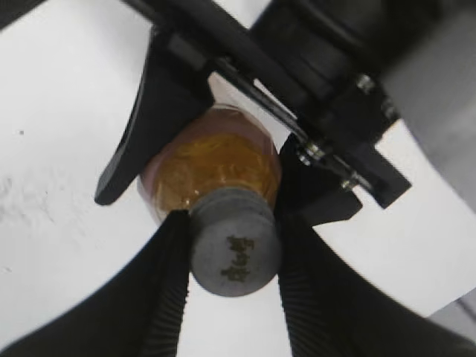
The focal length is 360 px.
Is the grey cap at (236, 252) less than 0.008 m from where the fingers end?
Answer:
Nope
